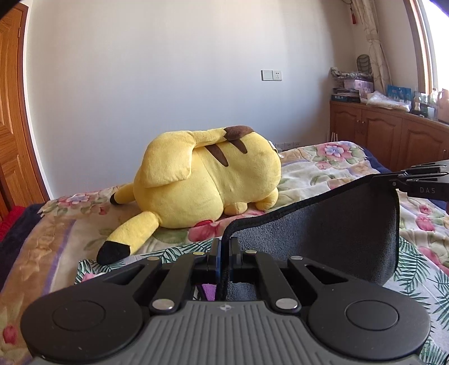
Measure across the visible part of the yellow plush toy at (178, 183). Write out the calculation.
True size ~ 22.5 cm
Edge pixels: (162, 134), (193, 225)
Apparent size = sqrt((193 - 162)**2 + (225 - 134)**2) = 96 px
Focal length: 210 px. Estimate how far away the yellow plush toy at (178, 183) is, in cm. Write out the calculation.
Depth = focal length * true size / apparent size = 210 * 22.5 / 96 = 49.2 cm
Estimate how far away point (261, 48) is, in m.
1.265
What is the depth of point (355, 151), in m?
0.827
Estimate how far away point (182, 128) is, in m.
1.398
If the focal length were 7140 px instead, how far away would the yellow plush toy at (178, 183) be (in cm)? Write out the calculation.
Depth = focal length * true size / apparent size = 7140 * 22.5 / 96 = 1673.4 cm
